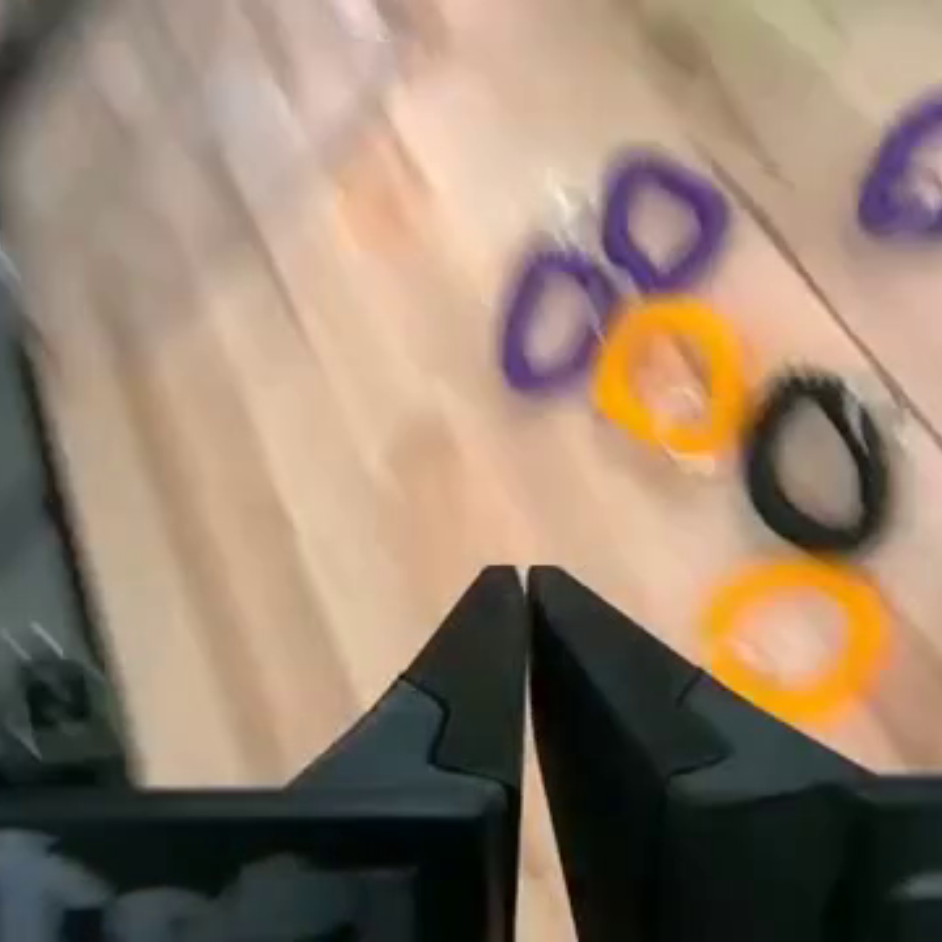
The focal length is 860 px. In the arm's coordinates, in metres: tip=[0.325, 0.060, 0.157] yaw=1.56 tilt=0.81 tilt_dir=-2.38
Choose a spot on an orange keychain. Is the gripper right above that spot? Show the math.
Orange keychain: at (736, 600)
Where the gripper would land: (841, 618)
Gap right in the picture ≈ -0.030 m
Gap up in the picture ≈ 0.006 m
Picture right, in the arm's axes = (cos(yaw), sin(yaw)) = (cos(1.56), sin(1.56)) = (0.011, 1.000)
Picture up, in the arm's axes = (-sin(yaw), cos(yaw)) = (-1.000, 0.011)
Move = gap right × picture right + gap up × picture up = -0.030 × (0.011, 1.000) + 0.006 × (-1.000, 0.011) = (-0.006, -0.030) m
Target = tip + move = (0.325, 0.060) + (-0.006, -0.030) = (0.319, 0.030) m
Length of the move = √((-0.006)² + (-0.030)²) = 0.031 m
Lined up (within 0.02 m)? 0.031 ≥ 0.02, so no
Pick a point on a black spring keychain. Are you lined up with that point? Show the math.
Black spring keychain: at (817, 391)
Where the gripper would land: (841, 618)
Gap right in the picture ≈ -0.002 m
Gap up in the picture ≈ 0.068 m
Picture right, in the arm's axes = (cos(yaw), sin(yaw)) = (cos(1.56), sin(1.56)) = (0.011, 1.000)
Picture up, in the arm's axes = (-sin(yaw), cos(yaw)) = (-1.000, 0.011)
Move = gap right × picture right + gap up × picture up = -0.002 × (0.011, 1.000) + 0.068 × (-1.000, 0.011) = (-0.068, -0.001) m
Target = tip + move = (0.325, 0.060) + (-0.068, -0.001) = (0.257, 0.059) m
Length of the move = √((-0.068)² + (-0.001)²) = 0.068 m
Lined up (within 0.02 m)? 0.068 ≥ 0.02, so no
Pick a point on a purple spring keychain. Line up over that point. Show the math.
Purple spring keychain: at (893, 213)
Where the gripper would land: (841, 618)
Gap right in the picture ≈ 0.024 m
Gap up in the picture ≈ 0.117 m
Picture right, in the arm's axes = (cos(yaw), sin(yaw)) = (cos(1.56), sin(1.56)) = (0.011, 1.000)
Picture up, in the arm's axes = (-sin(yaw), cos(yaw)) = (-1.000, 0.011)
Move = gap right × picture right + gap up × picture up = 0.024 × (0.011, 1.000) + 0.117 × (-1.000, 0.011) = (-0.117, 0.025) m
Target = tip + move = (0.325, 0.060) + (-0.117, 0.025) = (0.208, 0.085) m
Length of the move = √((-0.117)² + 0.025²) = 0.120 m
Lined up already (within 0.02 m)? 0.120 ≥ 0.02, so no
